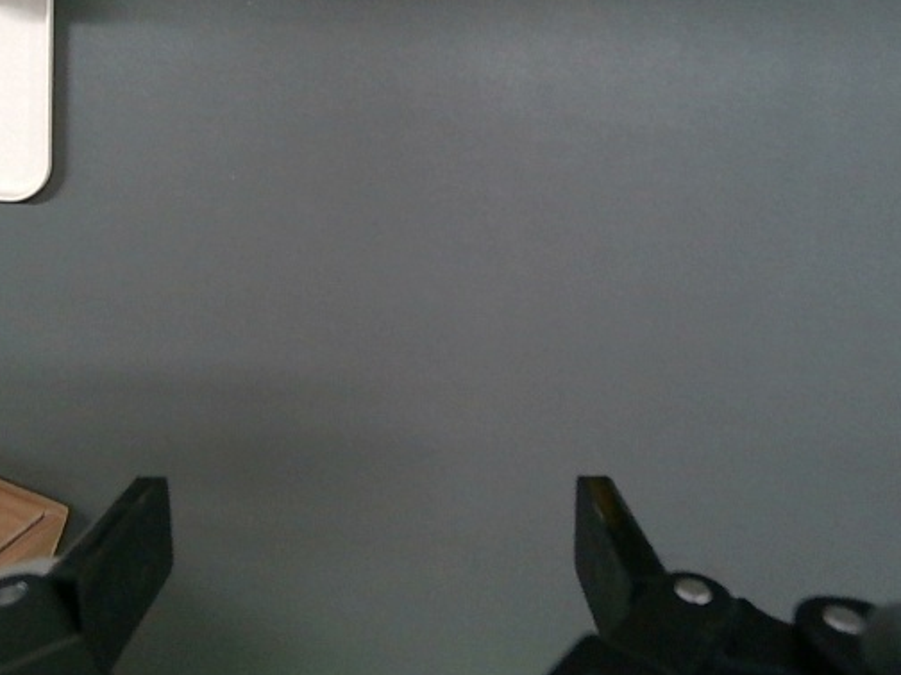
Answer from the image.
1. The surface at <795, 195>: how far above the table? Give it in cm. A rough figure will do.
Its height is 0 cm.
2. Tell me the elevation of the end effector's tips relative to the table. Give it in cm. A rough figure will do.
I'd estimate 43 cm.
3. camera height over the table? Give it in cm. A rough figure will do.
It's 58 cm up.
